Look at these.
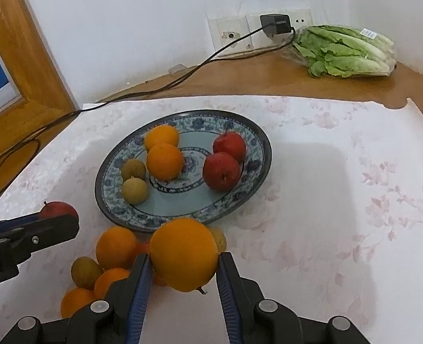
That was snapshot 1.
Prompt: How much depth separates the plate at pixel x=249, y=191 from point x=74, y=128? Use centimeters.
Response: 19.9

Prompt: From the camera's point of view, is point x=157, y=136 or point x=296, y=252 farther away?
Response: point x=157, y=136

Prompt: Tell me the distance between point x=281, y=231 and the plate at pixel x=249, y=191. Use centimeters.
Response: 4.0

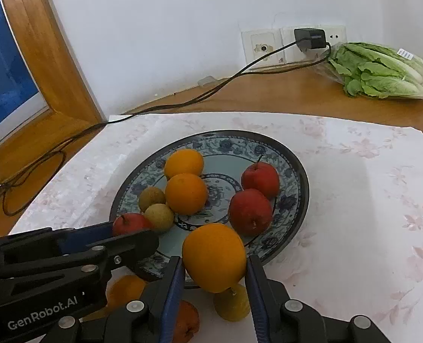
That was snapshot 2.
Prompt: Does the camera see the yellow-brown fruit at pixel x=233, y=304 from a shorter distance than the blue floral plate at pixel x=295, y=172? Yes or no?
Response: yes

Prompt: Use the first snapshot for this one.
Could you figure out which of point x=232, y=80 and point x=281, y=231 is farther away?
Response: point x=232, y=80

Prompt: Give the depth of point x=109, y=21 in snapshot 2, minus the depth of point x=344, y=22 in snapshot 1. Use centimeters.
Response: -17.1

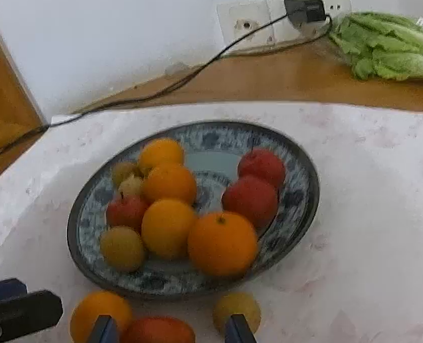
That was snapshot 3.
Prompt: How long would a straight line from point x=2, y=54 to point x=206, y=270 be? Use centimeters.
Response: 46.1

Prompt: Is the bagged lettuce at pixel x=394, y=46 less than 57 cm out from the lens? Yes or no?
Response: yes

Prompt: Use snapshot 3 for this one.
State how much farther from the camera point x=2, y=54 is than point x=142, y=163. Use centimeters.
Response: 15.5

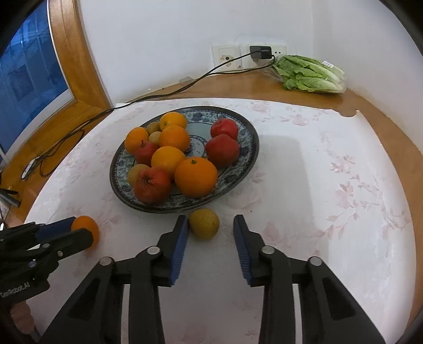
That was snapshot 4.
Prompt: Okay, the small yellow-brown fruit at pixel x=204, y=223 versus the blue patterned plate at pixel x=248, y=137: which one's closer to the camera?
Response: small yellow-brown fruit

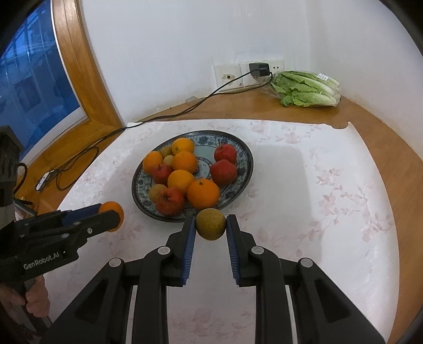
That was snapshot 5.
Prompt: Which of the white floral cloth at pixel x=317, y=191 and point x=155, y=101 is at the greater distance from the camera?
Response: point x=155, y=101

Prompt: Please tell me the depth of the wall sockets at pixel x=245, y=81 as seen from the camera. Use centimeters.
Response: 46.8

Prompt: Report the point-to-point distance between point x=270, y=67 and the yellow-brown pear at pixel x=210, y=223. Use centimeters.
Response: 57.7

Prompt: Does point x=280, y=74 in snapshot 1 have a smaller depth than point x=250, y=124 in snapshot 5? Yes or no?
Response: no

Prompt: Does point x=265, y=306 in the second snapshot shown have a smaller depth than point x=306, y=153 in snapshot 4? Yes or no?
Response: yes

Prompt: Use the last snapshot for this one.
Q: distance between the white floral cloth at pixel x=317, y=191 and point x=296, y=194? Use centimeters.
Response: 3.0

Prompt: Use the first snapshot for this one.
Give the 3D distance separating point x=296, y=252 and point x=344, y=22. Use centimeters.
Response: 67.5

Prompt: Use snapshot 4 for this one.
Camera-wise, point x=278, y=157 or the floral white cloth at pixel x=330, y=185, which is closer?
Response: floral white cloth at pixel x=330, y=185

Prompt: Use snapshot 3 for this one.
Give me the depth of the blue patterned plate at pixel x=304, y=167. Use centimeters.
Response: 20.7

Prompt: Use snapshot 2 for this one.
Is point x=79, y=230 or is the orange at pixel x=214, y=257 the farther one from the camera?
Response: point x=79, y=230

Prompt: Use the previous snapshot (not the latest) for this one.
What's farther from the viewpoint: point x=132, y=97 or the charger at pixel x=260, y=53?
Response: point x=132, y=97

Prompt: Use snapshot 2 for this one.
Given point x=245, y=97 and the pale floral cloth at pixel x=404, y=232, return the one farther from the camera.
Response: point x=245, y=97

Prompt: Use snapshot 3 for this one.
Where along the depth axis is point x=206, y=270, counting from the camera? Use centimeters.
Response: 15.0

